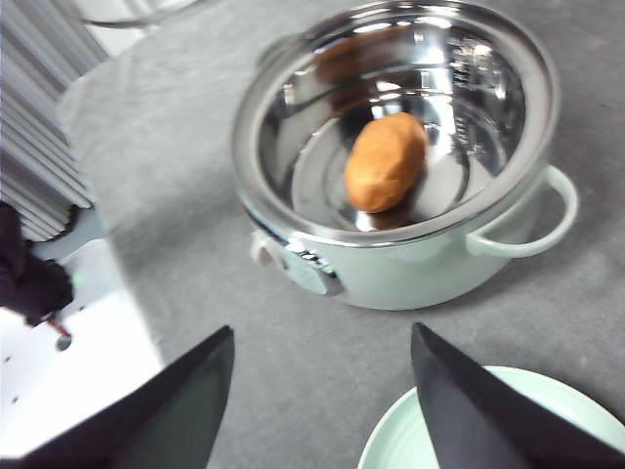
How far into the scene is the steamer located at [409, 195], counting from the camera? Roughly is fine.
388mm
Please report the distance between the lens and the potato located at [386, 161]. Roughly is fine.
345mm
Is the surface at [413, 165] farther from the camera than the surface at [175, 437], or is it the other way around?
The surface at [413, 165]
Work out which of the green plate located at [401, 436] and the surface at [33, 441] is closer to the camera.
The green plate located at [401, 436]
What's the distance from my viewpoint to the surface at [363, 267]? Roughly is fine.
297mm
